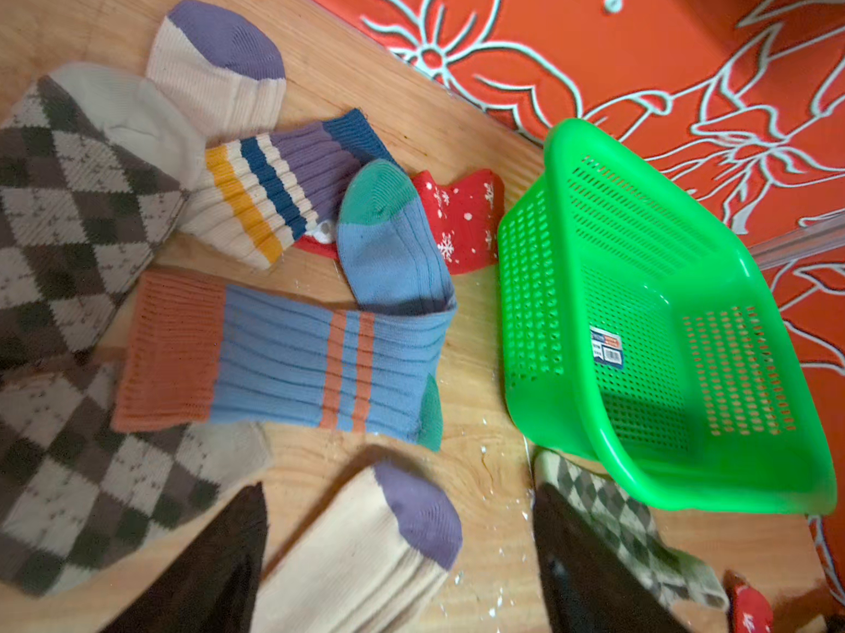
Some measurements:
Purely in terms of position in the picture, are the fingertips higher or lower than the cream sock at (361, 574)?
higher
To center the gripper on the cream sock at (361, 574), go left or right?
left
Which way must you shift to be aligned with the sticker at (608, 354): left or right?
right
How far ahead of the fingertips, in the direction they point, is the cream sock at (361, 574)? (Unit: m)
0.047 metres
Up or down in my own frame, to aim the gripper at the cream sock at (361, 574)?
down
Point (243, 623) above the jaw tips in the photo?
no
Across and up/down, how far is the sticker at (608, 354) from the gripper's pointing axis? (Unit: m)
right by 0.221 metres; down by 0.134 metres
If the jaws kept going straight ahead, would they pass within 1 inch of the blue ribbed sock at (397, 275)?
yes
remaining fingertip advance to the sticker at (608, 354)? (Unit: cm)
24.9 centimetres
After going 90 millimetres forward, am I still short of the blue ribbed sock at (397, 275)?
yes
